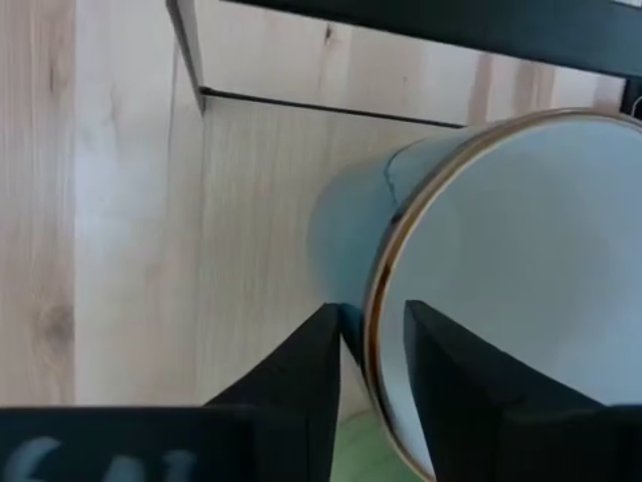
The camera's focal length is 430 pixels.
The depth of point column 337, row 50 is 23 cm.
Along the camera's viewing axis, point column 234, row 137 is 23 cm out.
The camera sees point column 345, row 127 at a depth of 24 cm.
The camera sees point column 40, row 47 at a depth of 20 cm.
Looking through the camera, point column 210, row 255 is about 23 cm away.
